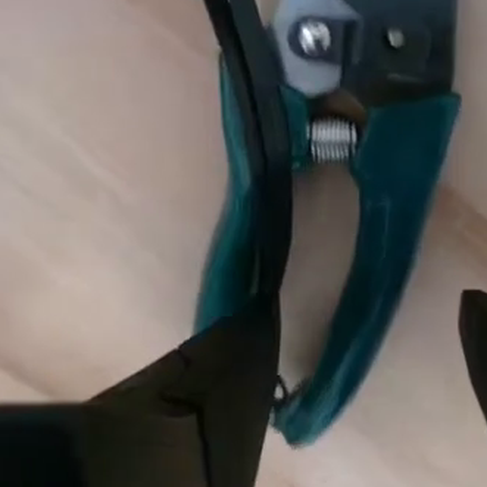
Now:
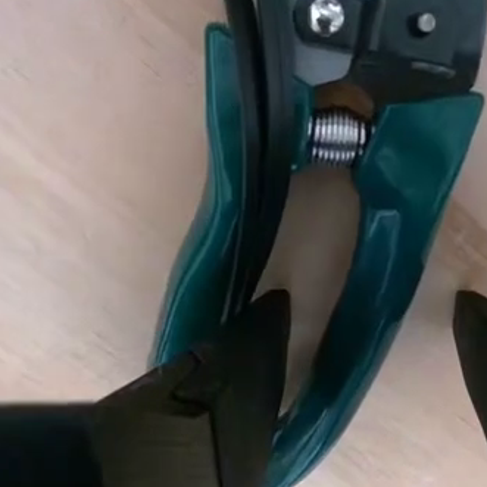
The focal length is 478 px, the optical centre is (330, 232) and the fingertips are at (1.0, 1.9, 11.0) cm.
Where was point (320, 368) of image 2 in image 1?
[331, 341]
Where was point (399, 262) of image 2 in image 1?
[392, 247]
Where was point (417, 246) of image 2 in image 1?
[408, 233]
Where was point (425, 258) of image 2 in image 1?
[417, 243]
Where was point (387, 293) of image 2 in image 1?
[382, 275]
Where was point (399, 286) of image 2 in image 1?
[392, 269]
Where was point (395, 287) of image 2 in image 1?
[389, 270]
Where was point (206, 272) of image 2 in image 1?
[232, 258]
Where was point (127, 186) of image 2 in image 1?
[168, 185]
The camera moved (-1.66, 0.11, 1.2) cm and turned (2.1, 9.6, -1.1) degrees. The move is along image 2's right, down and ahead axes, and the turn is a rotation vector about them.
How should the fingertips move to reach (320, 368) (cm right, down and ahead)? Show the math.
In image 1: (331, 341)
Lens distortion: small
With the camera's turn undone = (331, 341) rotated by (-2.1, -9.6, 1.1) degrees = (247, 361)
Shift in x = 247 - 320 = -73 px
Pixels from centre = 247 - 330 = -83 px
Depth = (focal length * move right - pixels from centre * move ahead) / shift = (478 * (-1.66) - (-83) * 1.2) / (-73) = (-793.48 - (-99.6)) / (-73) = -693.88 / (-73) = 9.5 cm
Right of the camera = (x - centre x) * depth / focal length = (320 - 330) * 9.5 / 478 = -0.2 cm
Down from the camera = (y - centre y) * depth / focal length = (368 - 232) * 9.5 / 478 = 2.7 cm
From the fingertips = (right, down, depth) - fingertips = (-0.2, 2.7, 9.5) - (1.0, 1.9, 11.0) = (-1.2, 0.8, -1.5) cm
Between the fingers? yes
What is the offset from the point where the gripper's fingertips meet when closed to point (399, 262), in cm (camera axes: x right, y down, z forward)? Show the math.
In image 1: (392, 247)
Lens distortion: small
With the camera's turn undone = (392, 247) rotated by (-2.1, -9.6, 1.1) degrees = (311, 265)
Shift in x = 311 - 399 = -88 px
Pixels from centre = 311 - 330 = -19 px
Depth = (focal length * move right - pixels from centre * move ahead) / shift = (478 * (-1.66) - (-19) * 1.2) / (-88) = (-793.48 - (-22.8)) / (-88) = -770.68 / (-88) = 8.8 cm
Right of the camera = (x - centre x) * depth / focal length = (399 - 330) * 8.8 / 478 = 1.3 cm
Down from the camera = (y - centre y) * depth / focal length = (262 - 232) * 8.8 / 478 = 0.6 cm
From the fingertips = (right, down, depth) - fingertips = (1.3, 0.6, 8.8) - (1.0, 1.9, 11.0) = (0.3, -1.3, -2.2) cm
Between the fingers? no
